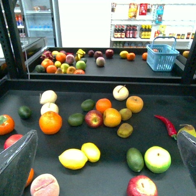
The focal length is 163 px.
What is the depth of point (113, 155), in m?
0.61
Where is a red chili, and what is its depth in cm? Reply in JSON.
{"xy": [166, 125], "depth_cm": 72.7}
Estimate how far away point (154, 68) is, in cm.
128.6
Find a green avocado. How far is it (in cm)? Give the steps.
Location: (135, 159)
Endpoints: (132, 148), (138, 172)
Span in the image = sqrt((138 - 132)**2 + (172 - 148)**2) = 25 px
Physical span ~ 8.3 cm
Depth = focal length * physical span / span in the image = 163 * 8.3 / 25 = 54.1 cm
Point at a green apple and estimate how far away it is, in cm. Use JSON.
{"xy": [158, 159], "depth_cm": 52.0}
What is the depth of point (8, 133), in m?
0.71
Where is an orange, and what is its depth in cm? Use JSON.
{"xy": [50, 122], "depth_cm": 67.2}
